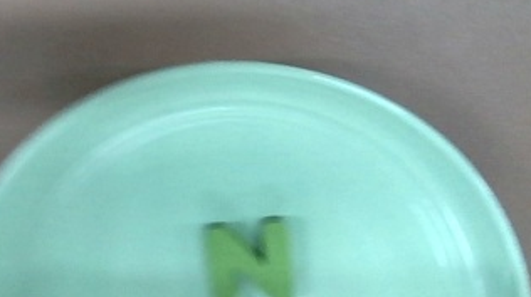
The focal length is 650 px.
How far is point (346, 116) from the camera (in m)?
0.210
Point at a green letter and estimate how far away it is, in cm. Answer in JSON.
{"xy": [234, 260], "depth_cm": 23.0}
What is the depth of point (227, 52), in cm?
22.0
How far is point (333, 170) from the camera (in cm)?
22.3
